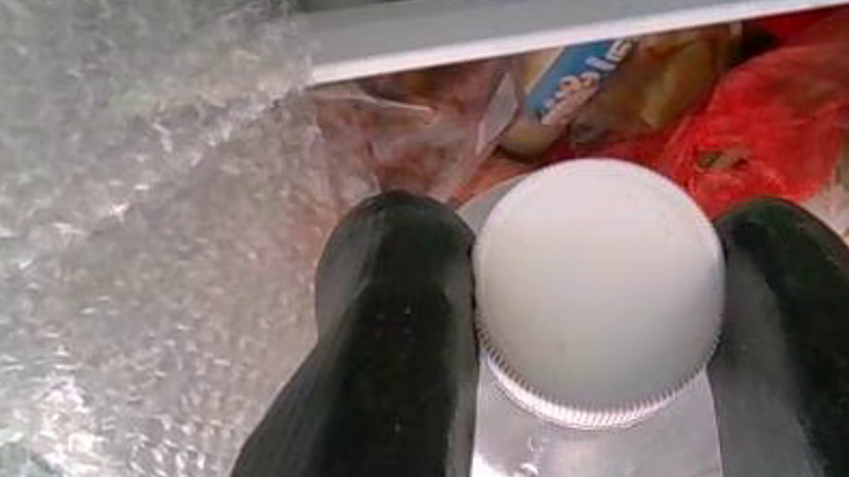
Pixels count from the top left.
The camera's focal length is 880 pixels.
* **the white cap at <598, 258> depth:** 94 mm
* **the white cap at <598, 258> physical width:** 26 mm
